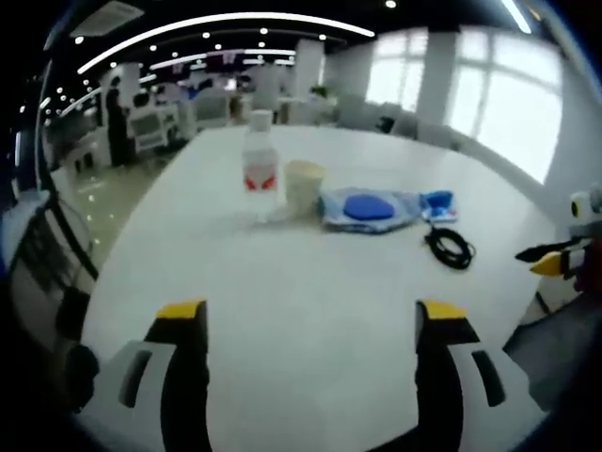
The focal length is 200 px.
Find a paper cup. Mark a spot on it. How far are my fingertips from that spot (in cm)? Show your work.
Where the fingertips would meet: at (304, 298), depth ≈ 12.4 cm
Paper cup: at (304, 176), depth ≈ 29.9 cm
Ahead = object depth - fingertip depth = 29.9 - 12.4 = 17.5 cm
Right of the fingertips ≈ -0.4 cm
Down from the fingertips ≈ -11.8 cm
Distance = √(ahead² + right² + down²) = √(17.5² + (-0.4)² + (-11.8)²) = 21.1 cm
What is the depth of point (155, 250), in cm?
24.1
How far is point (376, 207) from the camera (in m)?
0.374
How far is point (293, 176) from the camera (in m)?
0.302
